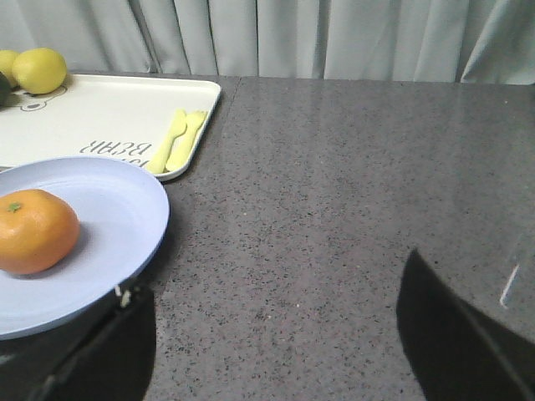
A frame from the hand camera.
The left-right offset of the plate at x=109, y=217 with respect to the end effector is sixteen centimetres to the left.
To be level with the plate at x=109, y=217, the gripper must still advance twenty-eight centimetres.
